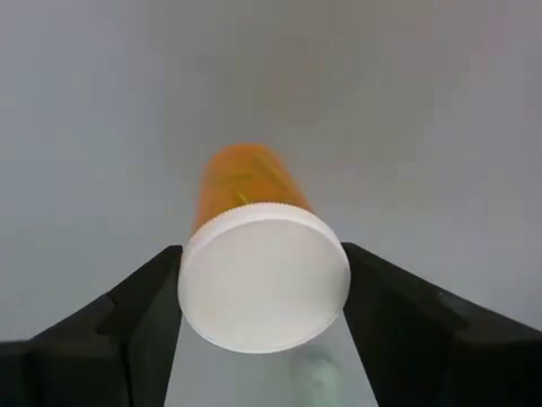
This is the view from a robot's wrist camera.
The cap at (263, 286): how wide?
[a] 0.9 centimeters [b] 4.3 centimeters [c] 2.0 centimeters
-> b
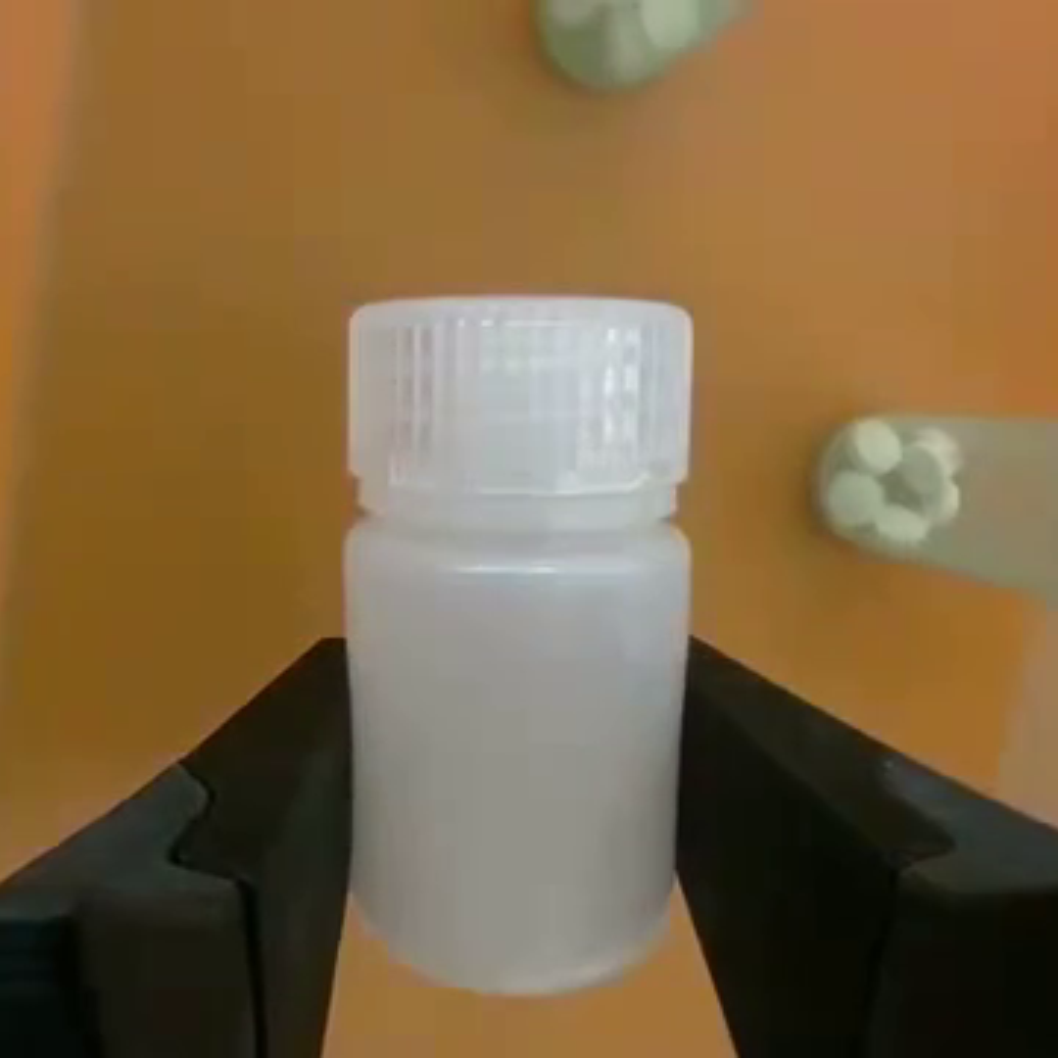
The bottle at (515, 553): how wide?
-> 3.2 centimeters.
